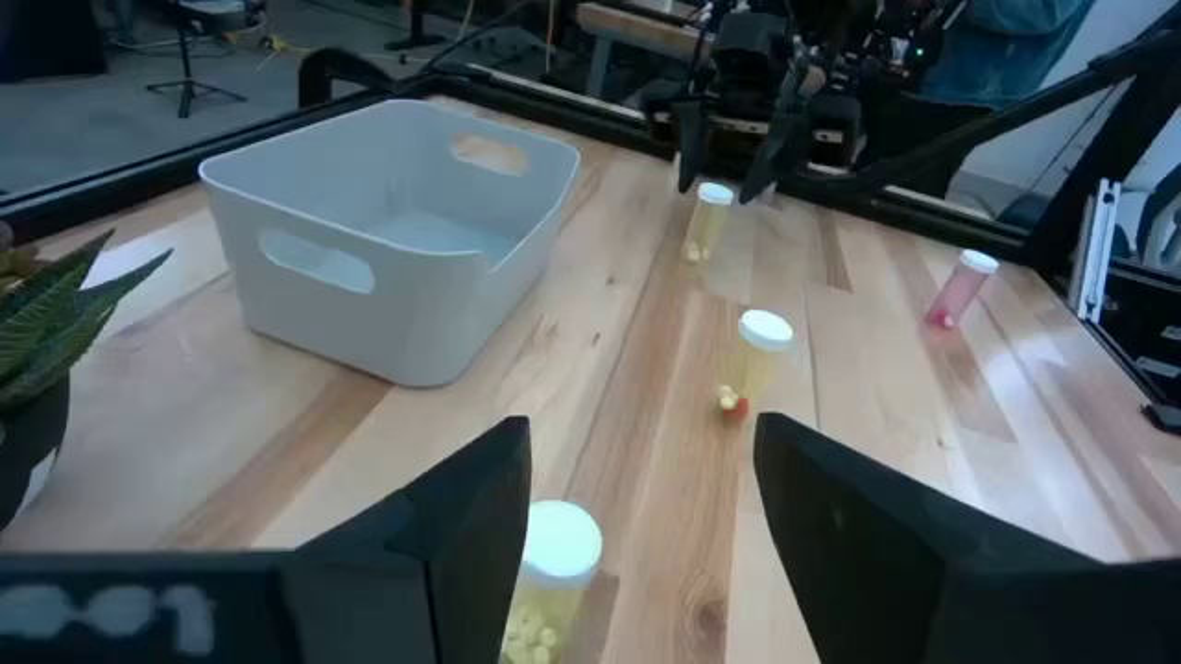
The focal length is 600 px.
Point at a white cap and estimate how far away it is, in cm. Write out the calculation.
Location: (764, 329)
Edge pixels: (740, 318), (788, 342)
Apparent size = sqrt((788 - 740)^2 + (342 - 318)^2) = 54 px
True size: about 2.7 cm
Depth = focal length * true size / apparent size = 600 * 2.7 / 54 = 30.0 cm
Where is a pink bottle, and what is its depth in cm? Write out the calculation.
Location: (978, 266)
Edge pixels: (942, 326), (983, 253)
Apparent size = sqrt((983 - 942)^2 + (326 - 253)^2) = 84 px
True size: about 6.5 cm
Depth = focal length * true size / apparent size = 600 * 6.5 / 84 = 46.4 cm
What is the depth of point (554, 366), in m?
0.347
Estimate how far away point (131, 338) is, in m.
0.291
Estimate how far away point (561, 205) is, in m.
0.379
